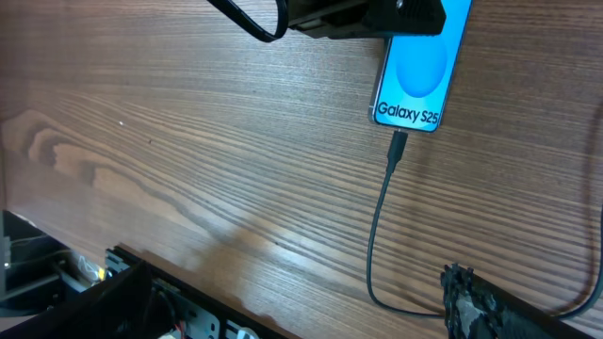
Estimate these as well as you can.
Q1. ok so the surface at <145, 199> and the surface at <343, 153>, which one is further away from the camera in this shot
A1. the surface at <145, 199>

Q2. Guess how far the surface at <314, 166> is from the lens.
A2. 318 millimetres

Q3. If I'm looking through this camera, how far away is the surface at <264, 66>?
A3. 331 millimetres

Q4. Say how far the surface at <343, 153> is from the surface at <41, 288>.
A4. 2868 millimetres

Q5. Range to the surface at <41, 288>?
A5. 2224 millimetres

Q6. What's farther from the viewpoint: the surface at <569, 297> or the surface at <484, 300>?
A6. the surface at <569, 297>

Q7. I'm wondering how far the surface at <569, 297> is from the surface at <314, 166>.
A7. 232 millimetres

